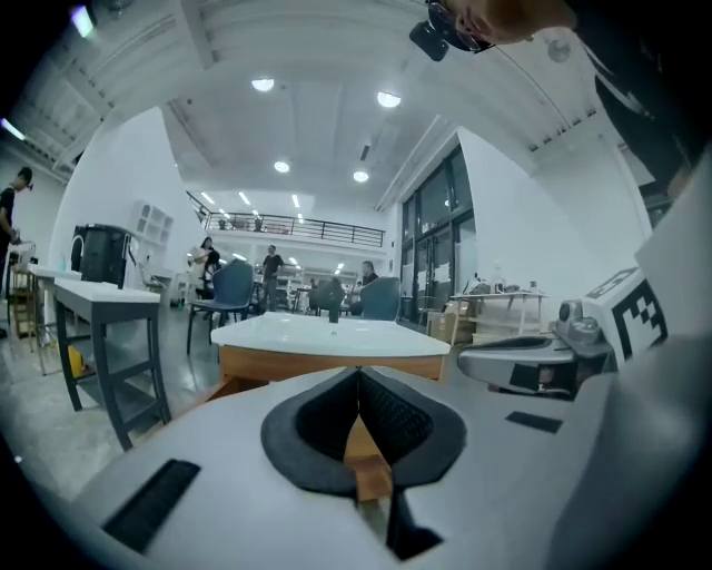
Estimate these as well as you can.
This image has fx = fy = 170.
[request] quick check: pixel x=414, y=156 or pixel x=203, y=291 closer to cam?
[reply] pixel x=203, y=291
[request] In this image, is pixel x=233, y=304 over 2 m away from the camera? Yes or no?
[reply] no
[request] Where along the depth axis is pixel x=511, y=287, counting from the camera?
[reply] 1.50 m
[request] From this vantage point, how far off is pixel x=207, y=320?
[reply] 2.08 m
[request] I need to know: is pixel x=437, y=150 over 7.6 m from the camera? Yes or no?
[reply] no
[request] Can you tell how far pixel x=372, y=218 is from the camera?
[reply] 6.57 m
